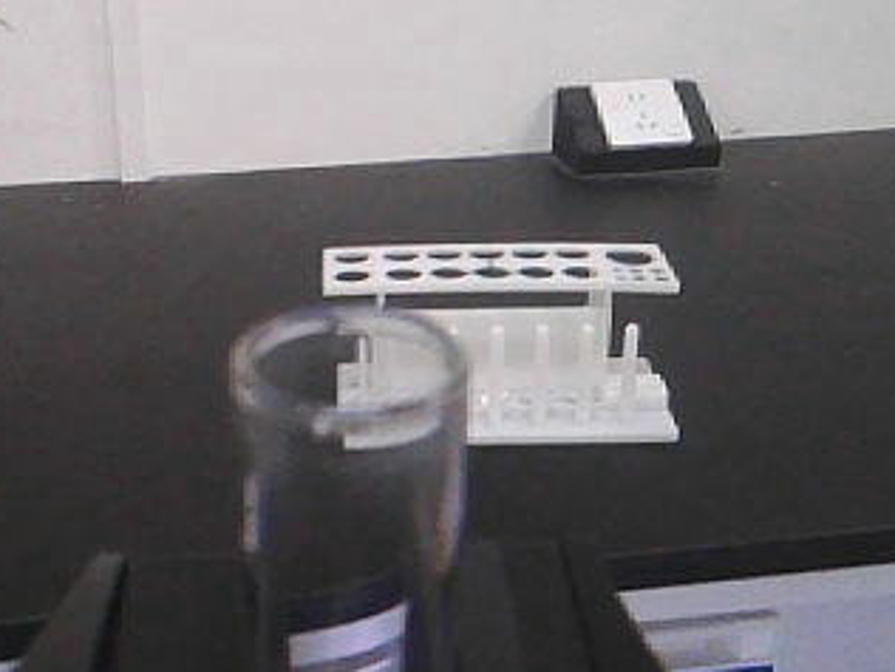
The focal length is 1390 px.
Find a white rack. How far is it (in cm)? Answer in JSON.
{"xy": [548, 384], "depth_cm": 89.9}
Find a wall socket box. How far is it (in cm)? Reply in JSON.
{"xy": [616, 123], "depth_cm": 137.9}
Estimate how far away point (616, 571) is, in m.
0.751
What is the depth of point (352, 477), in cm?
9.1
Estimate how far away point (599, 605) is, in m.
0.105
